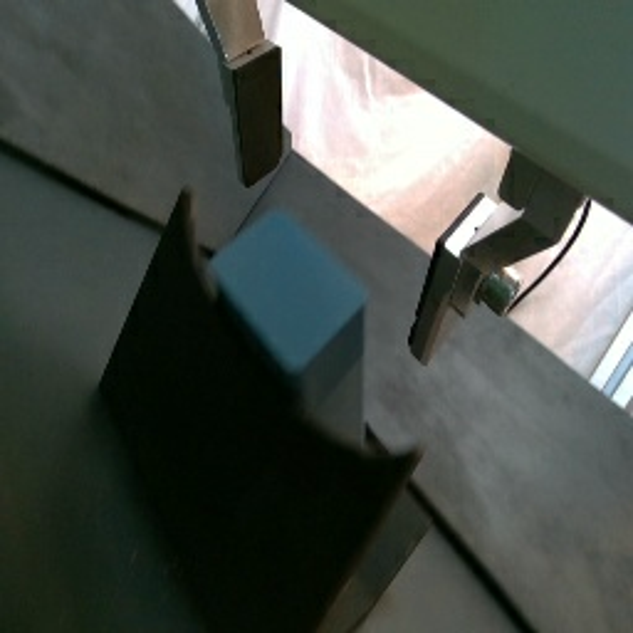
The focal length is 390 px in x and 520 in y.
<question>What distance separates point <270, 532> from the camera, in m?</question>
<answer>about 0.11 metres</answer>
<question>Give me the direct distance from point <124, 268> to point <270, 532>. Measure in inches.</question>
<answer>about 9 inches</answer>
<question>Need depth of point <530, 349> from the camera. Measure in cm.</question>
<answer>about 39 centimetres</answer>
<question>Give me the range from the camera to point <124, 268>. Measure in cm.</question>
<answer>about 28 centimetres</answer>
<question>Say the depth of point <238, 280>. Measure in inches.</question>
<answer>about 5 inches</answer>
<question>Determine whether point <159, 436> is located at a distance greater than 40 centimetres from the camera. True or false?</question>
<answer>false</answer>
